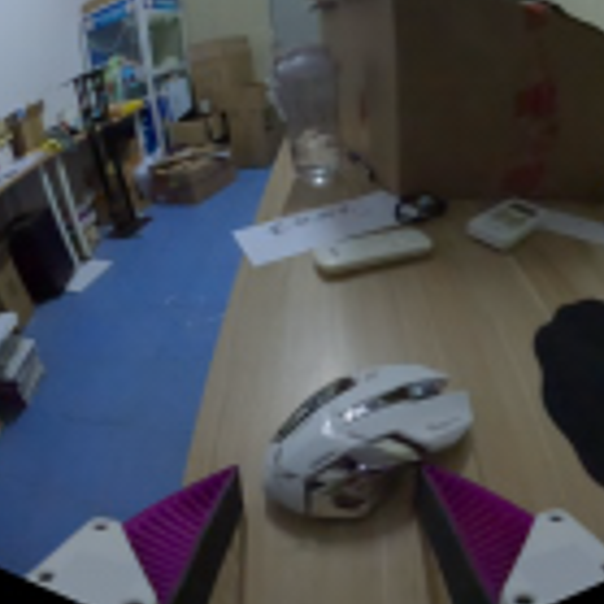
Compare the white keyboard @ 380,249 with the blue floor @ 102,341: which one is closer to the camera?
white keyboard
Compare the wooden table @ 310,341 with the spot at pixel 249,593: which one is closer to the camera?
spot at pixel 249,593
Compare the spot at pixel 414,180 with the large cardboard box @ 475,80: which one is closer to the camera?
large cardboard box @ 475,80
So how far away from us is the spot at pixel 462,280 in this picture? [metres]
0.335
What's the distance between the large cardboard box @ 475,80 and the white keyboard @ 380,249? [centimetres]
26.0
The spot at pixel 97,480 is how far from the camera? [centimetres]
94.8
